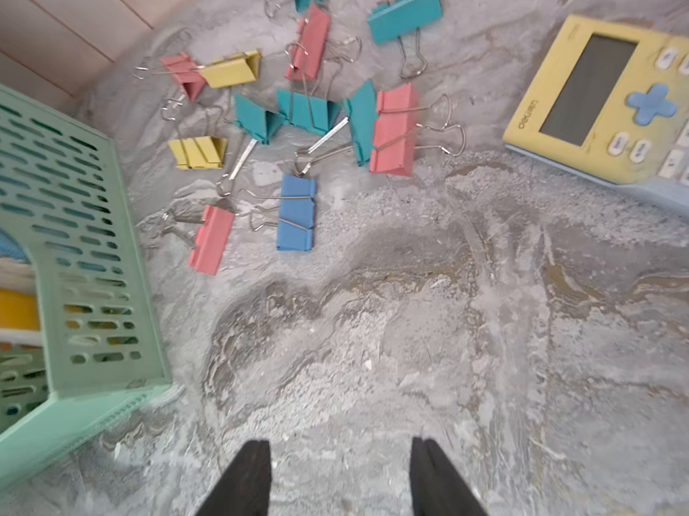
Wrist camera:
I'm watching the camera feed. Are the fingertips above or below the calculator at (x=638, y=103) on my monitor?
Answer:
In the 2D image, the fingertips are below the calculator at (x=638, y=103).
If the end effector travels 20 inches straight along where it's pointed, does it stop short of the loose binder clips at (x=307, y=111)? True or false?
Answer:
False.
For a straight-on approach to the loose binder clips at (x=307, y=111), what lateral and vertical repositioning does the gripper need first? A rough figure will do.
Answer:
Left by 1 inch, then up by 2 inches.
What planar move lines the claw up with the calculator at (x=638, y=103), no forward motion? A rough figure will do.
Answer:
Right by 6 inches, then up by 2 inches.
